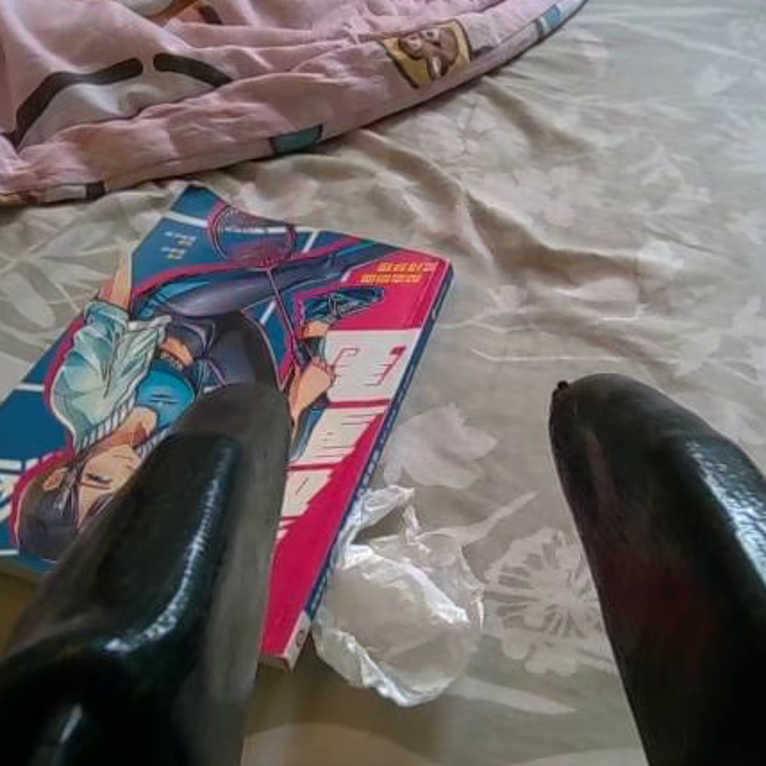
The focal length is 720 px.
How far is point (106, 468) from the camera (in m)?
0.28
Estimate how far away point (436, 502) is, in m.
0.28
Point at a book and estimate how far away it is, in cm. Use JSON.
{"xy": [225, 297], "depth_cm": 34.0}
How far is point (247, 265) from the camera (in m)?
0.36
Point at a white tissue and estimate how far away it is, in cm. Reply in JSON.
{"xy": [395, 627], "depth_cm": 24.6}
